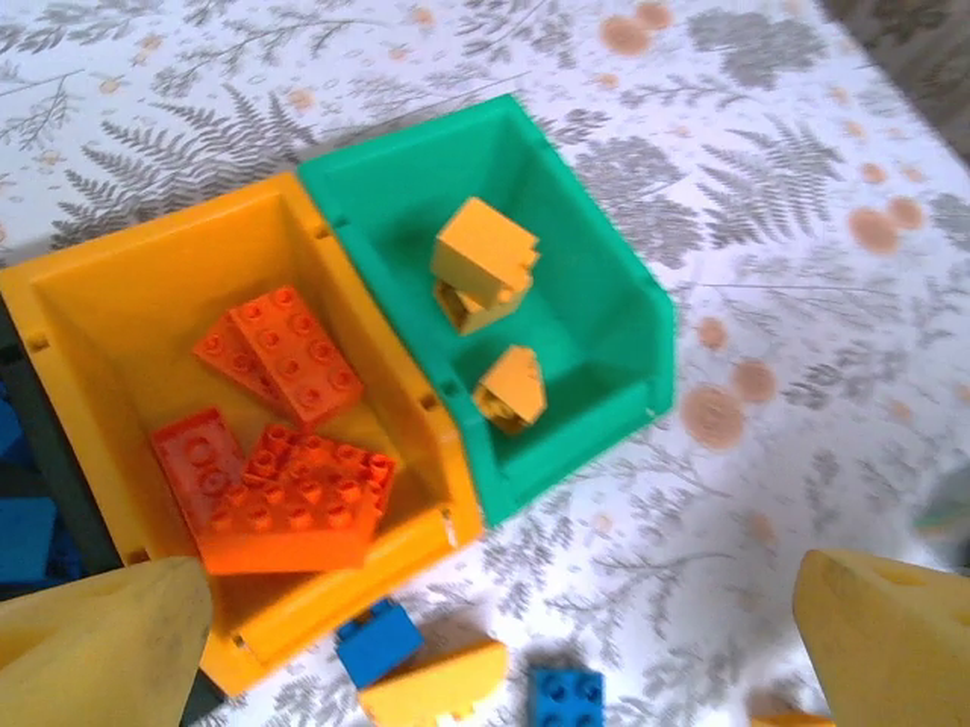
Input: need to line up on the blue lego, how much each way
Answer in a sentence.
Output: For the TCP to aim directly at the blue lego, the required in-plane correction is 0.047 m left and 0.137 m down.
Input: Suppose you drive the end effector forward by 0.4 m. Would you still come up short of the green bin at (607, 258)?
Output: No
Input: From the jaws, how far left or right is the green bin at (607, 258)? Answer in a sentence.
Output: The lateral offset of the green bin at (607, 258) from the gripper fingertips is 0.054 m right.
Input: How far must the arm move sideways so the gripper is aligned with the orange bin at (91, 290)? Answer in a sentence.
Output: The sideways correction needed to align the end effector with the orange bin at (91, 290) is 0.165 m left.
